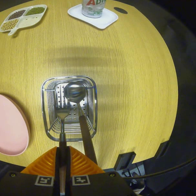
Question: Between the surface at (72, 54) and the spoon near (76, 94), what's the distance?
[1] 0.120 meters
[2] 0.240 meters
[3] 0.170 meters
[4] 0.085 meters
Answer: 1

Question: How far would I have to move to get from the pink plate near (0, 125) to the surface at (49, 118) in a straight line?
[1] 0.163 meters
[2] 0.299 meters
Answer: 1

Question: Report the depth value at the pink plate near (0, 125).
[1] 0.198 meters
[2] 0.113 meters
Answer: 1

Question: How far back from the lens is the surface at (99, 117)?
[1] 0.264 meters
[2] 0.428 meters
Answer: 1

